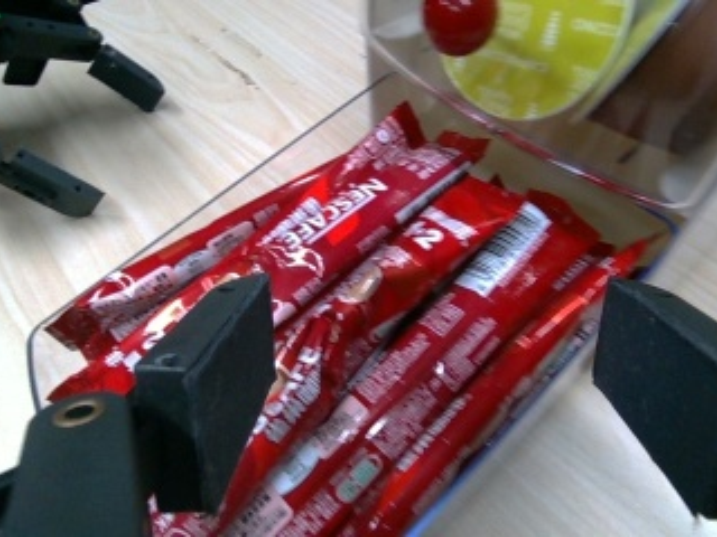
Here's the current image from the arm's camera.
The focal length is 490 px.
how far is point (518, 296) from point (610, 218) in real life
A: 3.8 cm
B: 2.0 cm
A
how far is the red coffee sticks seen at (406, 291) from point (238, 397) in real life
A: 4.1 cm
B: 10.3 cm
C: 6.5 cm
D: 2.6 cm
C
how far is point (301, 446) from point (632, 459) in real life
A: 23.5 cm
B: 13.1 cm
B
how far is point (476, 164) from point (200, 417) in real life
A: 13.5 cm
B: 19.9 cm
A
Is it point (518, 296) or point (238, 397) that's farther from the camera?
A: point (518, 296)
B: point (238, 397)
A
